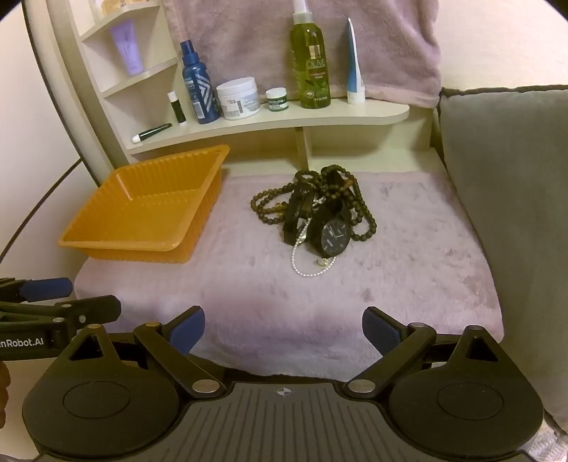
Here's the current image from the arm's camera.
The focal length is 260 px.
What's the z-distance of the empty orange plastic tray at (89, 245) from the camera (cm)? 30.4 centimeters
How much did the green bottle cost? I can't tell its price from the photo.
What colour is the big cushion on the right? Grey
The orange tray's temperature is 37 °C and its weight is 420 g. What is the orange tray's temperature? 37 °C
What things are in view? Tray, bottles, jars, tube, beads, cloth, cushion, shelf, gripper
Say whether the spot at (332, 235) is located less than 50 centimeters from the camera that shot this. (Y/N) Y
